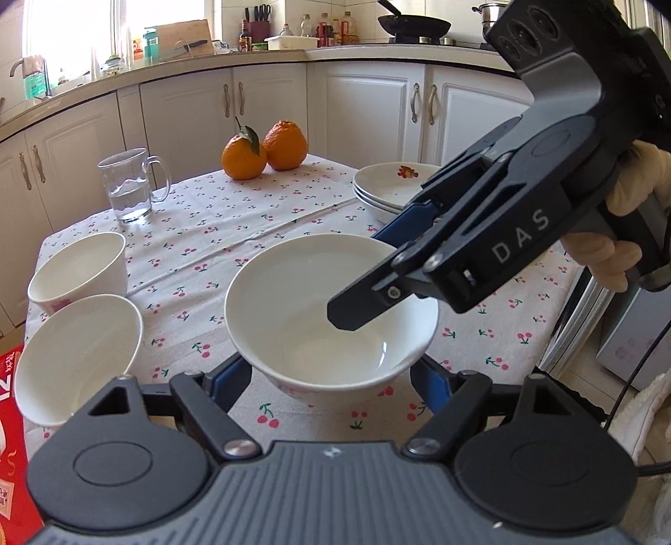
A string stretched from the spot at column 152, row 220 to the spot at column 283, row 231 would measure 0.210 m.
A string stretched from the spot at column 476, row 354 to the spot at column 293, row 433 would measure 0.142 m.
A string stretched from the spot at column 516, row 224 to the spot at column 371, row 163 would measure 1.233 m.
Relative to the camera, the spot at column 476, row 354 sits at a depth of 0.212 m.
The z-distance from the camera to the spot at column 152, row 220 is 0.395 m.
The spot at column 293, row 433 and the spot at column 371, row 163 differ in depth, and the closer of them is the spot at column 293, row 433.
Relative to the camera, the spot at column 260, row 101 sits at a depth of 1.158 m.
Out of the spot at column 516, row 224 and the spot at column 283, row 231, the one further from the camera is the spot at column 283, row 231.
